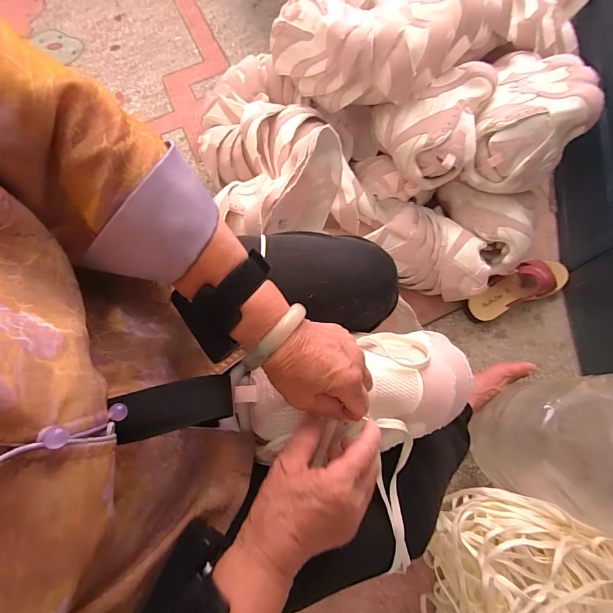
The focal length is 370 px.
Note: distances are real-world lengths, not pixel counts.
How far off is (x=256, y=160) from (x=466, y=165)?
1.286 ft

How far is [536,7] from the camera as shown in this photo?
2.238 ft

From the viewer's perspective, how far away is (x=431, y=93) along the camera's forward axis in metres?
0.643

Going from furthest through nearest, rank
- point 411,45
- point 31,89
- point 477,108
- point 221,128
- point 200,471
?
point 221,128 > point 477,108 > point 411,45 > point 200,471 > point 31,89

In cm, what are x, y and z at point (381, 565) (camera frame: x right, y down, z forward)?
(7.7, 26.5, 37.7)

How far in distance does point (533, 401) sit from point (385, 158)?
0.539 m

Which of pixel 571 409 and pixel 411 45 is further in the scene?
pixel 411 45

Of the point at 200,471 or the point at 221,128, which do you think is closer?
the point at 200,471

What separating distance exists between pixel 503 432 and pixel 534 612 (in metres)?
0.225

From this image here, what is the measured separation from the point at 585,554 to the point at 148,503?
0.552 meters

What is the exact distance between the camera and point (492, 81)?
638 mm

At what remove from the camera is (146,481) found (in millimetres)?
266

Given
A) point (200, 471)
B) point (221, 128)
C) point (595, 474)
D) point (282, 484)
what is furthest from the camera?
point (221, 128)

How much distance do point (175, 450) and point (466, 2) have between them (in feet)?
2.448

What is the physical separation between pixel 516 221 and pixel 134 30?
3.664 feet

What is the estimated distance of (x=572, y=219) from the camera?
799mm

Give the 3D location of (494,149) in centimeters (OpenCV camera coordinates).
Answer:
(31.9, -26.6, 62.4)

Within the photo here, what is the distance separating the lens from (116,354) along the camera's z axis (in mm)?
274

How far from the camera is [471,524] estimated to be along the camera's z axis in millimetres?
509

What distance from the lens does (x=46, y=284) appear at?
216 mm

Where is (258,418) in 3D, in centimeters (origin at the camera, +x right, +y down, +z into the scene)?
(-4.5, 10.4, 34.3)

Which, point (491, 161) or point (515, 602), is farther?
point (491, 161)

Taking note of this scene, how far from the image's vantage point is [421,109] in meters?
0.643
